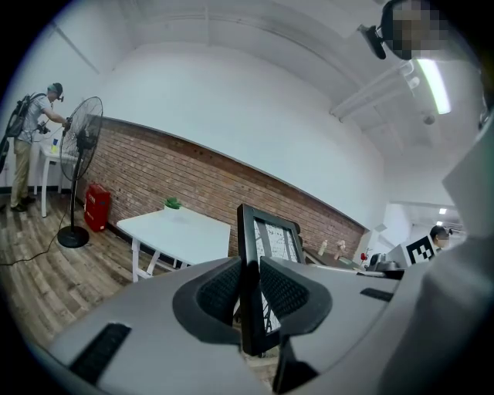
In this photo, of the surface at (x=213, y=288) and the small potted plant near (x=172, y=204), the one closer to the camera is the surface at (x=213, y=288).
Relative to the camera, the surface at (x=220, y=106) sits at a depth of 106 cm.
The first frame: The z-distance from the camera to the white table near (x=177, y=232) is 65 cm.
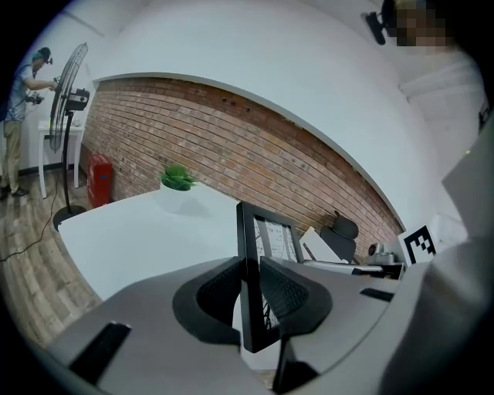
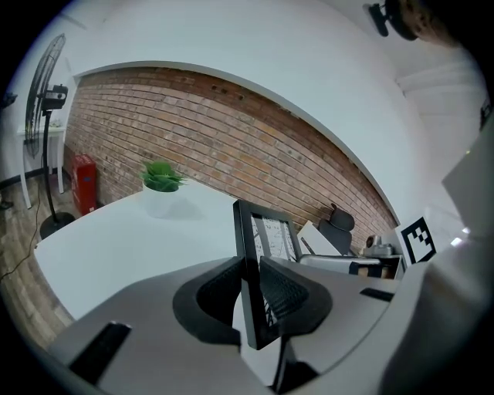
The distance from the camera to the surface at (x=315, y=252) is 57 cm.
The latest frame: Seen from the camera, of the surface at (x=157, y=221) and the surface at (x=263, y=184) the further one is the surface at (x=263, y=184).
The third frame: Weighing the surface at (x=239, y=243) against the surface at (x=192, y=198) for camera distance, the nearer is the surface at (x=239, y=243).
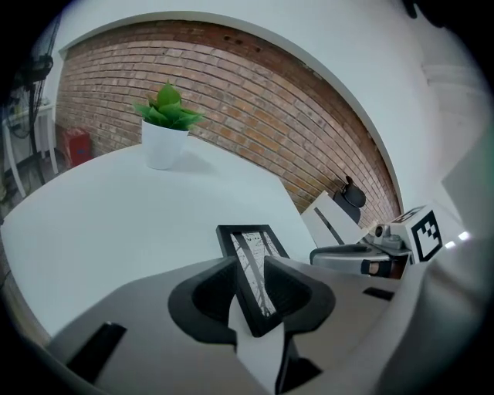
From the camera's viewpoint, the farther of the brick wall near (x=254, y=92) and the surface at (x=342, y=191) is the surface at (x=342, y=191).
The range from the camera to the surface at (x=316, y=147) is 67 cm.
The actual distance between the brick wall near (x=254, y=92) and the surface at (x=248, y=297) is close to 80 cm.
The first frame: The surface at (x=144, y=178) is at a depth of 108 cm.
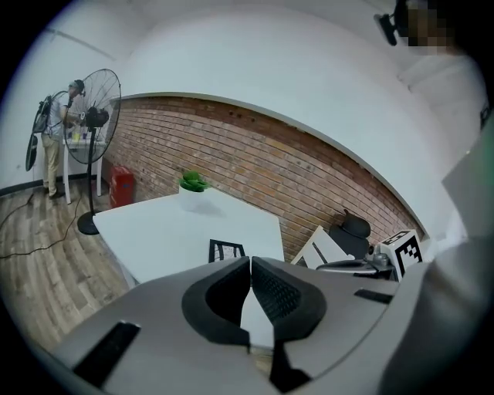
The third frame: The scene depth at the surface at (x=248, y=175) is 77 cm.
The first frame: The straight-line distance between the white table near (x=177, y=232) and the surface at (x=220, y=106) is 129 cm.
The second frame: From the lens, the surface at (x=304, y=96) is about 55 cm away.
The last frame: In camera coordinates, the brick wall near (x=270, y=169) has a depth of 86 cm.
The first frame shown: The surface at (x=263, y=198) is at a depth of 133 cm.
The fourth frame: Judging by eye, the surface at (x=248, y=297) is 12 cm from the camera.
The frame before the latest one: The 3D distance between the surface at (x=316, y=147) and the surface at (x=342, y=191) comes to 40 cm.
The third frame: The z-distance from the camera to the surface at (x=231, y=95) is 60 cm.
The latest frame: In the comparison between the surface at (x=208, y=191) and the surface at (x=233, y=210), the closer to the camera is the surface at (x=233, y=210).
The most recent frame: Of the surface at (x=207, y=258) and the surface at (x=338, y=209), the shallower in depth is the surface at (x=207, y=258).
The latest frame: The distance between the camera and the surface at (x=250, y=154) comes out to 86 cm.
